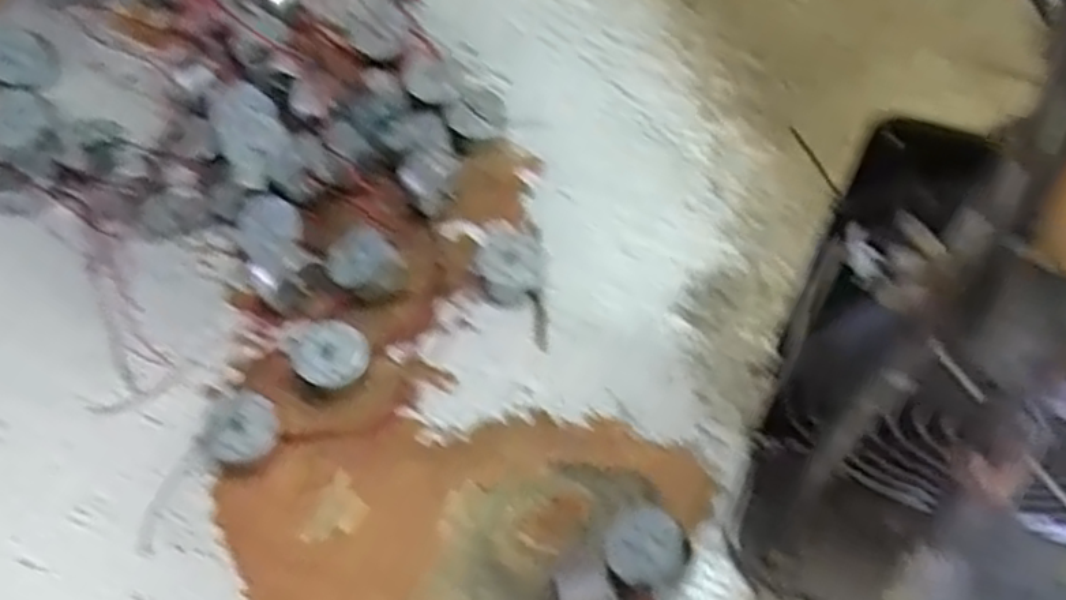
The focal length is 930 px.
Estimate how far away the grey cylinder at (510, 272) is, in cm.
33.8
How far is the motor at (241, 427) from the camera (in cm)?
30.3
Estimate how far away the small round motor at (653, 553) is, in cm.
27.8
